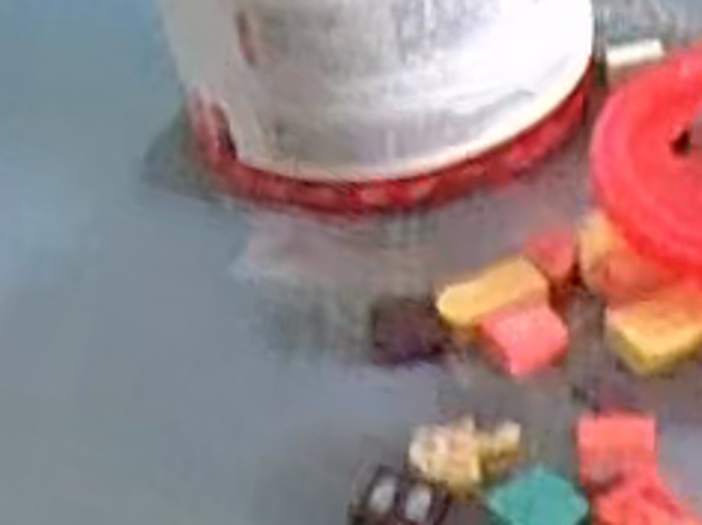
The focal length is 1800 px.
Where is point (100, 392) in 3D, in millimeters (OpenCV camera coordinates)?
(-110, 56, 807)

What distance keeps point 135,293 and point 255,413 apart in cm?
11.6

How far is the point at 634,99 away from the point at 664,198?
0.271 ft

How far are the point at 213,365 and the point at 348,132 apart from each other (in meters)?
0.127

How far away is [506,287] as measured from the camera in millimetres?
797

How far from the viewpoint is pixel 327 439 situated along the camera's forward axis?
2.474 feet

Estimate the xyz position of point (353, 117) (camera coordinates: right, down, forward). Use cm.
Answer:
(0.1, -6.8, 84.2)

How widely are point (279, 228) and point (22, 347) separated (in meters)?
0.135

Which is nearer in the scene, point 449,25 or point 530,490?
point 530,490

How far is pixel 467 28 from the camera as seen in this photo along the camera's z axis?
32.37 inches

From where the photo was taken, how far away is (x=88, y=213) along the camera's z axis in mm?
926

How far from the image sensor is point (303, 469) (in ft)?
2.437

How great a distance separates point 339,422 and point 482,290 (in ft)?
0.299

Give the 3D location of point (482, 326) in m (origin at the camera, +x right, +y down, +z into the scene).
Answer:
(0.058, 0.028, 0.793)

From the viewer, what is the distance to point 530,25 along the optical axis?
32.79 inches

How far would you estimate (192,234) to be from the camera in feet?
2.944

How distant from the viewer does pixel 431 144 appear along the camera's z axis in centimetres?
85.9

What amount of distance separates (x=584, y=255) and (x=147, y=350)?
0.201m

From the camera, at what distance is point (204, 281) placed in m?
0.863
